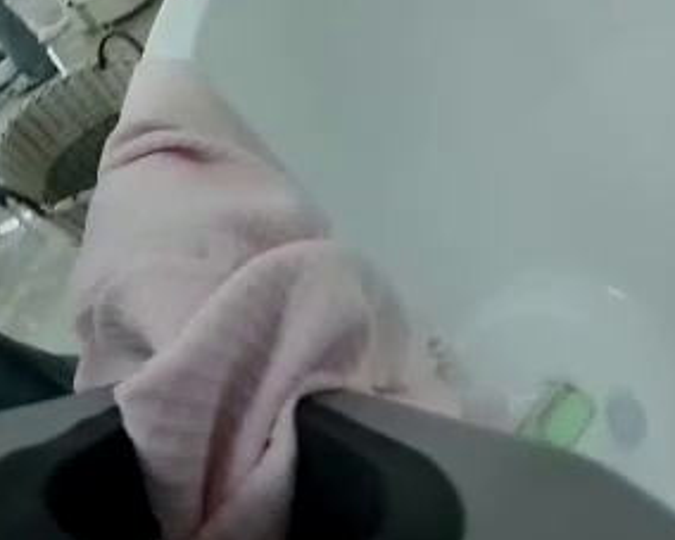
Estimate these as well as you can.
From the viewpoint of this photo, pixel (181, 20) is 16.1 centimeters away.
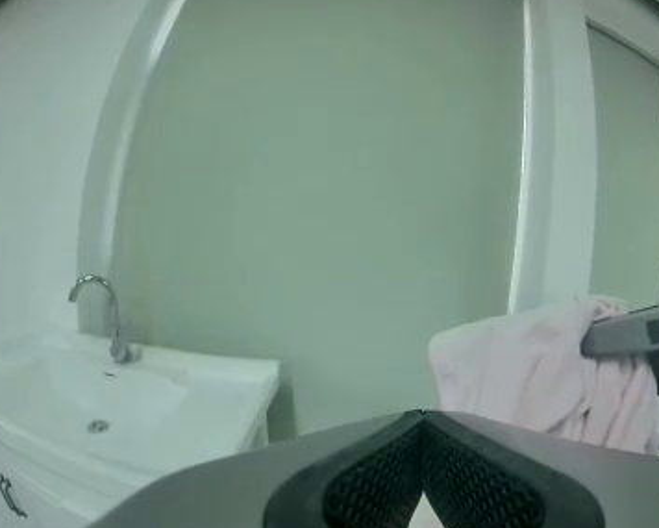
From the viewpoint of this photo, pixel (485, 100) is 91.6 centimeters away.
